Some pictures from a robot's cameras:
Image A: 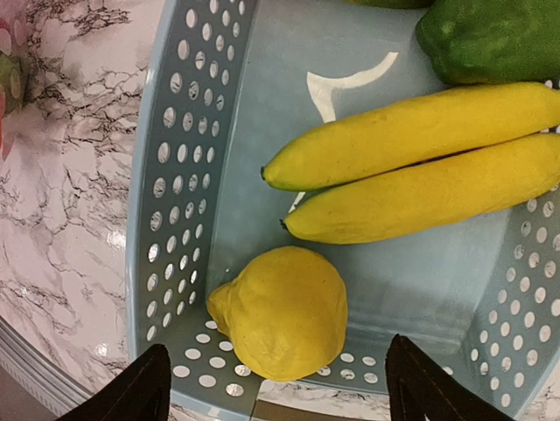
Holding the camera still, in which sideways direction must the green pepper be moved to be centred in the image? Left.
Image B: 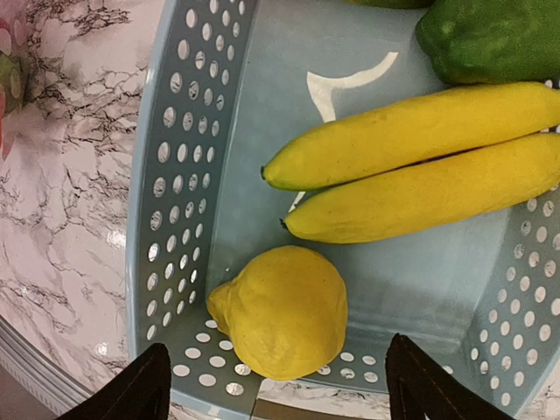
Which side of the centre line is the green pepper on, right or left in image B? Right.
